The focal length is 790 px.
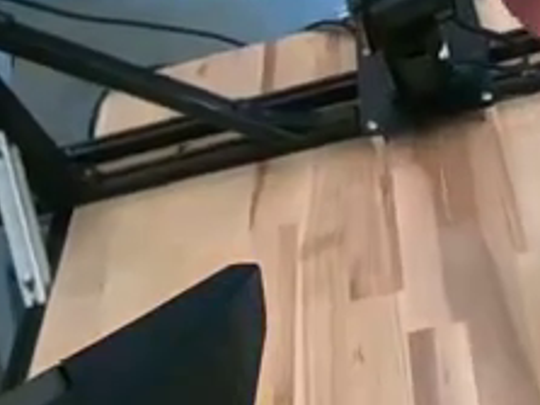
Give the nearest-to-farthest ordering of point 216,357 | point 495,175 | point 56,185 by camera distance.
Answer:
point 216,357 → point 495,175 → point 56,185

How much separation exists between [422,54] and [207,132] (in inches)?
9.46

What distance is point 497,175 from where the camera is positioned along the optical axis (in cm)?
64.4

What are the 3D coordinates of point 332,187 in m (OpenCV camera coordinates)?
(0.058, -0.013, 0.712)

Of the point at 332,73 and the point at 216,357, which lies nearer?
the point at 216,357

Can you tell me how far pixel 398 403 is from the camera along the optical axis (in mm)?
550

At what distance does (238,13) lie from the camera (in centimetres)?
259.8

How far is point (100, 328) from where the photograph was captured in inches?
27.91

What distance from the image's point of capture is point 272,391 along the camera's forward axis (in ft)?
1.966

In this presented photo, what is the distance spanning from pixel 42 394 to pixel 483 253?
55.6 centimetres

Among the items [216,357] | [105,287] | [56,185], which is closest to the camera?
[216,357]

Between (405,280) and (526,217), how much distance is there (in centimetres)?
10.9

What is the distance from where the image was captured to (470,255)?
23.78 inches

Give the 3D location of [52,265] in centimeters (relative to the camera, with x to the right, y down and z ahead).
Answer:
(-19.2, 5.6, 78.7)

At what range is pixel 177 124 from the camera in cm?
82.2

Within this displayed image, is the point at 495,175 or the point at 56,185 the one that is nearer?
the point at 495,175

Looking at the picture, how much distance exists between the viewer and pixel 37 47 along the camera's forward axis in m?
0.690

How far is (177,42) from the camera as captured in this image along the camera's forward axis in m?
2.614

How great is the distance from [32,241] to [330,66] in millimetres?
326

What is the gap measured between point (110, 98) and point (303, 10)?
163.0 cm

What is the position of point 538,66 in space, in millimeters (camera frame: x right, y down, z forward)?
(247, -126, 692)

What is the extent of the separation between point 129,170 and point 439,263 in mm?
343

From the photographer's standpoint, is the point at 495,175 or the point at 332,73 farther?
the point at 332,73
